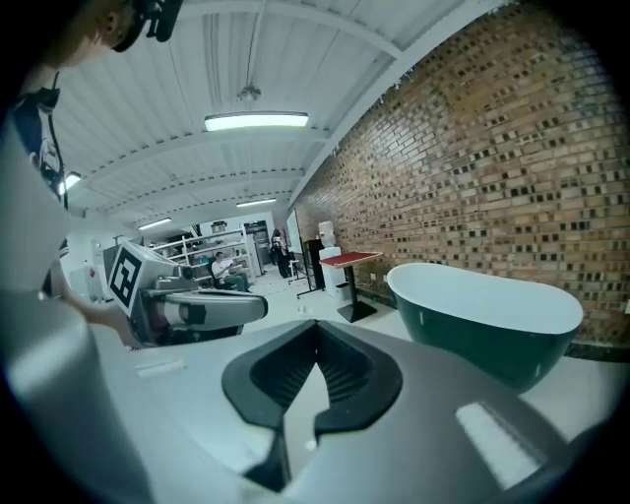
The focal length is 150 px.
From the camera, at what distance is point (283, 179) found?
12.492ft

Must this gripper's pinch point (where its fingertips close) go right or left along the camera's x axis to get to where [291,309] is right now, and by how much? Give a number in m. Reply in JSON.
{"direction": "left", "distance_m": 0.422}

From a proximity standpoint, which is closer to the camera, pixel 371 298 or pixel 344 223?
pixel 371 298

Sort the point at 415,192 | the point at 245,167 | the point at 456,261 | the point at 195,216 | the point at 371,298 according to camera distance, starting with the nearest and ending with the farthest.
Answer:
the point at 456,261
the point at 415,192
the point at 371,298
the point at 245,167
the point at 195,216

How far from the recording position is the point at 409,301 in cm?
71.7

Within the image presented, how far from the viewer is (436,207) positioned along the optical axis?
3.381 feet

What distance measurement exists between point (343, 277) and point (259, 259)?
315.6 centimetres

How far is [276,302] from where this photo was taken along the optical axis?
2.665 m

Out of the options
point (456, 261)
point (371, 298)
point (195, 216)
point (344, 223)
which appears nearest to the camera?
point (456, 261)

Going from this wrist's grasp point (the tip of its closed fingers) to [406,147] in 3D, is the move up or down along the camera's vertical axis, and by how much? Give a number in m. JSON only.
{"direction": "up", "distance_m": 0.993}

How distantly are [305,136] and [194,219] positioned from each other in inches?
159.57

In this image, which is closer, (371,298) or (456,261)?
(456,261)

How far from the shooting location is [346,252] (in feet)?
8.174

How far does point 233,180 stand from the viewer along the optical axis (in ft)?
9.794

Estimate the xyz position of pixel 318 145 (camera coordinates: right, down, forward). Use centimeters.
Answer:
(-0.4, -199.1, 255.0)

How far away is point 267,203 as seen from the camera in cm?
446.0

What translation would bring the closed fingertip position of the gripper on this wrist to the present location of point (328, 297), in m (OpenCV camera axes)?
(0.171, 0.794, 2.356)

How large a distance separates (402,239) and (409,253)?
16.4 centimetres

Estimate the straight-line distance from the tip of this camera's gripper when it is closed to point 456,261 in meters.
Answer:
1.405

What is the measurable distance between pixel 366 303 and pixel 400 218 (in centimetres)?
124.3

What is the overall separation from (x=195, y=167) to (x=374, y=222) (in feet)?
10.865

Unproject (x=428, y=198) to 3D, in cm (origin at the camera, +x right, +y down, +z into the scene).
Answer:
(94.1, -42.6, 107.3)

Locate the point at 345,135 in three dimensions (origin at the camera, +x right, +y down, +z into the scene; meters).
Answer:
(0.375, -1.609, 1.815)

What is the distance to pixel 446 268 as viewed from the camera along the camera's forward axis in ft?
3.325

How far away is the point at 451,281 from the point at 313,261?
220.6cm

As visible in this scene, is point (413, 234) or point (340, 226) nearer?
point (413, 234)

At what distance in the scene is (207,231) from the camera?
4271mm
